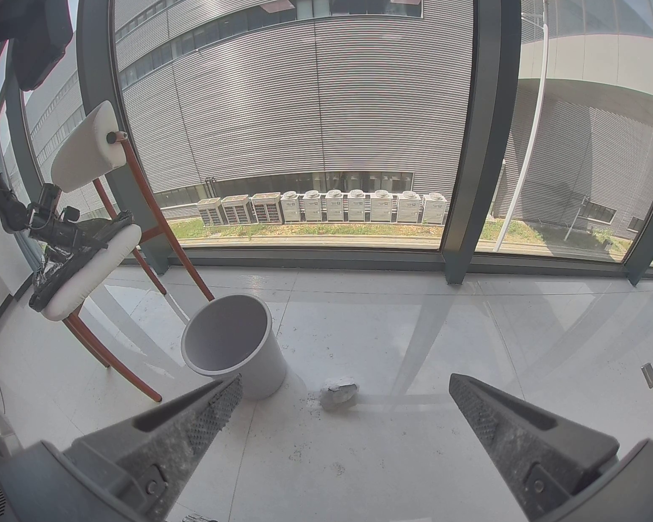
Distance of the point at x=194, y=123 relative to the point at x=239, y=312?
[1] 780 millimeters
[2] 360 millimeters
[1]
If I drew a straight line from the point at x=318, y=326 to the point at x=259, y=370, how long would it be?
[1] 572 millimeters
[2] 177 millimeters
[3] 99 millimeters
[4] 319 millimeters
[4]
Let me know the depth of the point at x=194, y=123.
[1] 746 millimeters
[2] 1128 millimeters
[1]
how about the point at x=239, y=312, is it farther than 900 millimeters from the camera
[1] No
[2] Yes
[1]
